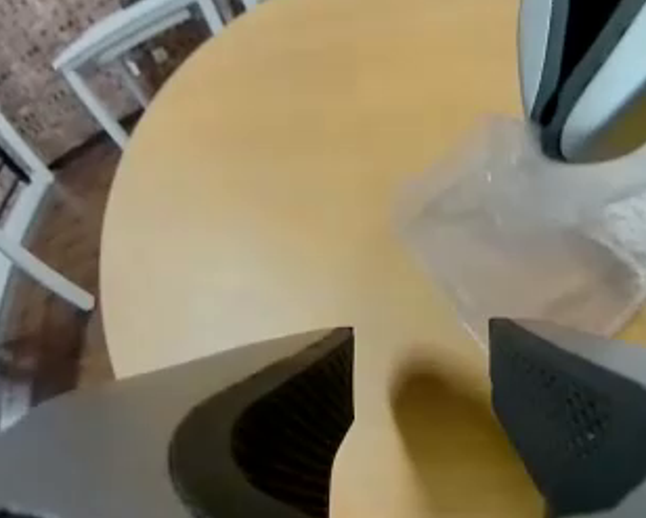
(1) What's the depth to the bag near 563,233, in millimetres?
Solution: The depth is 115mm.
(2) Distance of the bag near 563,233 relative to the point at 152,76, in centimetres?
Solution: roughly 252.1cm
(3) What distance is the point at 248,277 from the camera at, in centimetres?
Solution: It's roughly 17.3cm from the lens.
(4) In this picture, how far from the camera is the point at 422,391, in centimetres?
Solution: The camera is 11.8cm from the point at 422,391.
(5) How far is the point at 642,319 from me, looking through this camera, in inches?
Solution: Approximately 3.6in.
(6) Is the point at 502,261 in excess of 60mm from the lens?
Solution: yes
